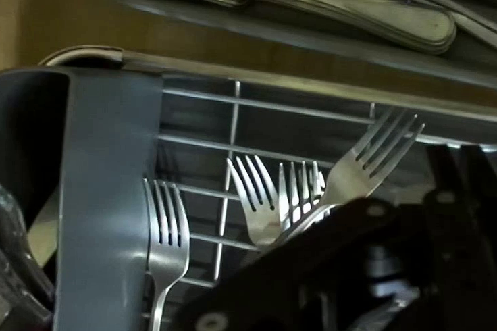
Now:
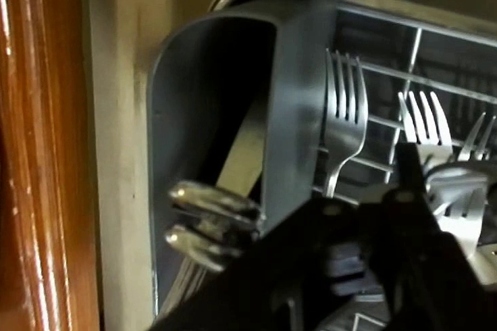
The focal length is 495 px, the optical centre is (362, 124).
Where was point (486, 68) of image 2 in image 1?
[297, 135]
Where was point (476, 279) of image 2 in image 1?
on the gripper
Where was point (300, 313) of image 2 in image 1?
on the gripper
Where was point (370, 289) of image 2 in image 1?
on the gripper
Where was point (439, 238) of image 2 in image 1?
on the gripper
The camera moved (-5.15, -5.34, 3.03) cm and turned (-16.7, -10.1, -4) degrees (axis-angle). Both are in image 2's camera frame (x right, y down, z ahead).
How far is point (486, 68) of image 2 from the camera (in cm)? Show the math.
Same point in image 1: (297, 135)
Lens distortion: small
Corrected for the turn = (297, 135) rotated by (16.7, 10.1, 4) degrees = (389, -14)
Disparity in x = 389 − 486 = -97 px
Pixels from centre = 389 − 362 = 27 px
Depth = (focal length × move right − pixels from centre × move ahead) / disparity = (495 × (-5.15) − 27 × 3.03) / (-97) = (-2549.25 − 81.81) / (-97) = -2631.06 / (-97) = 27.1 cm
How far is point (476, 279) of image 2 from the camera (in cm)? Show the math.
Same point in image 1: it moves with the camera, so can't triangulate
Depth ≈ 9.1 cm
